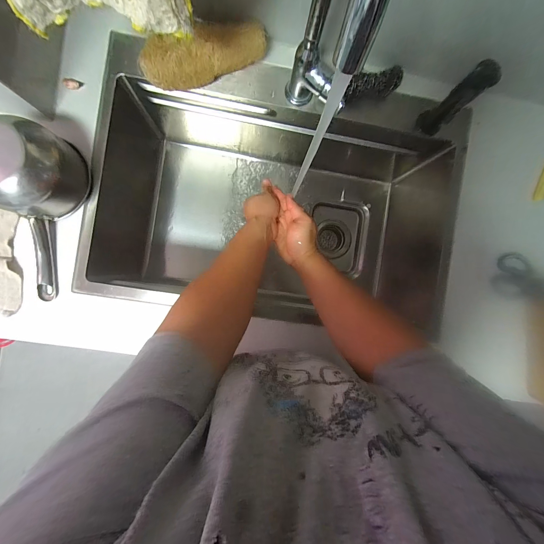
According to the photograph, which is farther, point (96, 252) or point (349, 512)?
point (96, 252)

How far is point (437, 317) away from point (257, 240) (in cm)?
38.2

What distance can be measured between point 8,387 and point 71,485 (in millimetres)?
1544

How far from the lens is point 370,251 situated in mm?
684

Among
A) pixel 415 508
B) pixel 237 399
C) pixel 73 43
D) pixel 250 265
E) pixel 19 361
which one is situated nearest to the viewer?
pixel 415 508

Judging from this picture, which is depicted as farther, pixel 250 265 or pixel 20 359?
pixel 20 359

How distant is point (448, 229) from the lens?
1.534 ft

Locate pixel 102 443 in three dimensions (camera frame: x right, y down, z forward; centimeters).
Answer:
(-10.8, 10.9, 15.6)

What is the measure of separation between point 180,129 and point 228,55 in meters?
0.264

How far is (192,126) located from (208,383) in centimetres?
61.0

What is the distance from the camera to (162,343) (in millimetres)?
233

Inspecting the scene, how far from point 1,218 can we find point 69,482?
47.1cm

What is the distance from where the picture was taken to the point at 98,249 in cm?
42.9

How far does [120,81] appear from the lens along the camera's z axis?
42.5 centimetres

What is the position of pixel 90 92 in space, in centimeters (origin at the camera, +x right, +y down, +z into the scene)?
(-31.3, -30.9, 42.1)

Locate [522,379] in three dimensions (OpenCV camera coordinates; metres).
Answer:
(0.509, 0.217, 0.496)

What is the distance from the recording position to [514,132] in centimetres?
59.6

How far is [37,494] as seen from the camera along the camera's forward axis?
0.431 feet

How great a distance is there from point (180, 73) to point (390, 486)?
0.545m

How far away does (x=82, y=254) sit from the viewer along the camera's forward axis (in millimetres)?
414

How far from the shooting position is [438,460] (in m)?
0.163

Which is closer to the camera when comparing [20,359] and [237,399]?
[237,399]

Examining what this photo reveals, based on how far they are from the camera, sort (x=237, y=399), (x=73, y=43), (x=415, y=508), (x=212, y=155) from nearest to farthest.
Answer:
(x=415, y=508), (x=237, y=399), (x=73, y=43), (x=212, y=155)
